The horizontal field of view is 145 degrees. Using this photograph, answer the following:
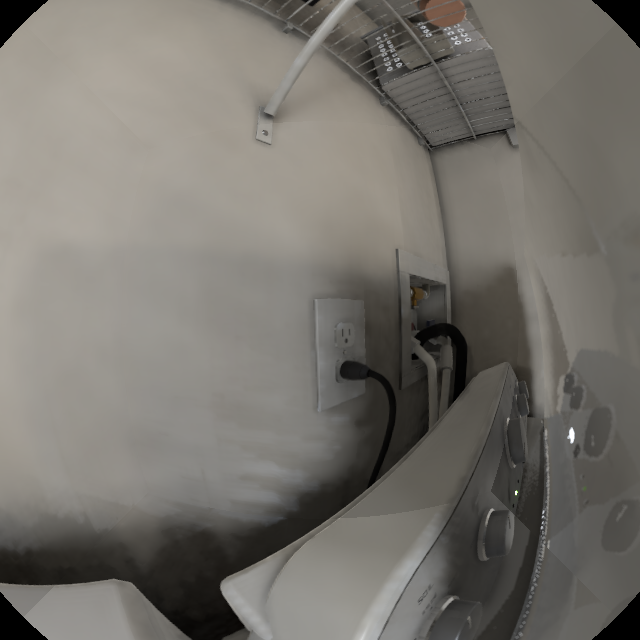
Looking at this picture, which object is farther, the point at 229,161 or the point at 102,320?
the point at 229,161

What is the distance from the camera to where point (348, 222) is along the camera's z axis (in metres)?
0.312

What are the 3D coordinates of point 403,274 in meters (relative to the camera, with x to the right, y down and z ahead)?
(0.141, -0.077, 0.407)

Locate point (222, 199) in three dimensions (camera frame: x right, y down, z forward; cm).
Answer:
(-8.4, -10.4, 19.0)

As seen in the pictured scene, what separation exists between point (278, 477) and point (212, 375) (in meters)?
0.136

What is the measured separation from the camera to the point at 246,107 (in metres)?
0.196

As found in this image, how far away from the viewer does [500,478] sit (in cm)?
17.4

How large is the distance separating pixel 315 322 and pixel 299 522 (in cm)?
25.4

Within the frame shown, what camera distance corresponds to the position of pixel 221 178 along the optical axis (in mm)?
188

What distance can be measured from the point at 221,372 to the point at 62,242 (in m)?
0.162

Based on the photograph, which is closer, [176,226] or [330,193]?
[176,226]

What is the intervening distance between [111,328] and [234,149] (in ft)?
0.621

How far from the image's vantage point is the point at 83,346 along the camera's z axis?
0.116 m

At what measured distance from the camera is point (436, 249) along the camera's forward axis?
0.562 meters

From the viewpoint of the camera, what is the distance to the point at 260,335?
22.1cm

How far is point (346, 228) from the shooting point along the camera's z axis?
1.012 ft

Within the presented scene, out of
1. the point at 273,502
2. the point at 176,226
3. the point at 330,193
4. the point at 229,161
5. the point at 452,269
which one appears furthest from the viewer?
the point at 452,269

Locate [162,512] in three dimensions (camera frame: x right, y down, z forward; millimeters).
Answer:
(-133, 163, 140)

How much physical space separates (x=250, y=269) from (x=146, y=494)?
0.215 metres

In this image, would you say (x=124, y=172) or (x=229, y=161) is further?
(x=229, y=161)

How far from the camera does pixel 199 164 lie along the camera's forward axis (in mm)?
171

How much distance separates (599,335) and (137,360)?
276mm

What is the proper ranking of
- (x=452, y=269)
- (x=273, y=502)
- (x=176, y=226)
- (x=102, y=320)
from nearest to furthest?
(x=102, y=320), (x=176, y=226), (x=273, y=502), (x=452, y=269)
